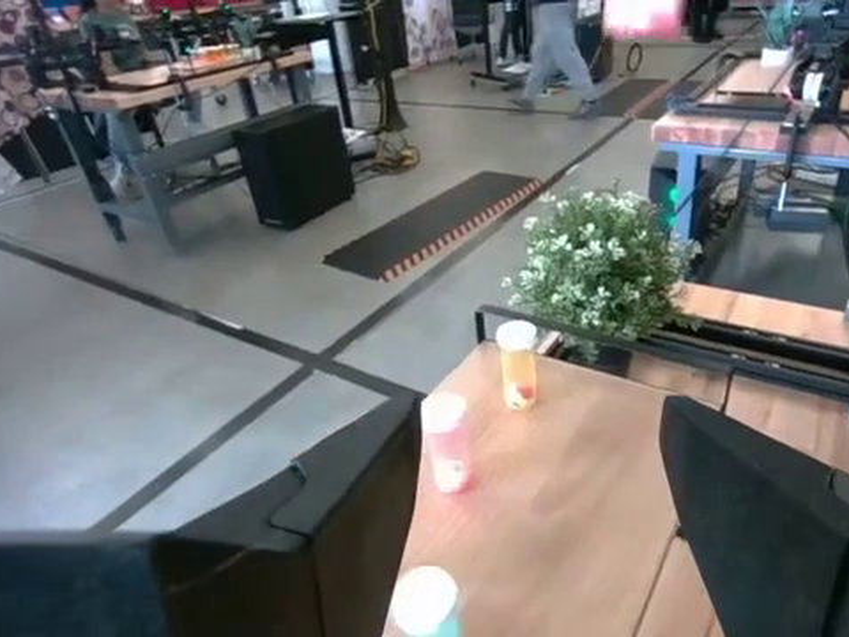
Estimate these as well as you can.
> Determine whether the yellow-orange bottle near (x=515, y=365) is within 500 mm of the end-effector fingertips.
yes
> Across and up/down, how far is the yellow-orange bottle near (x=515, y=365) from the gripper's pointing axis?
1 mm to the left, 107 mm down
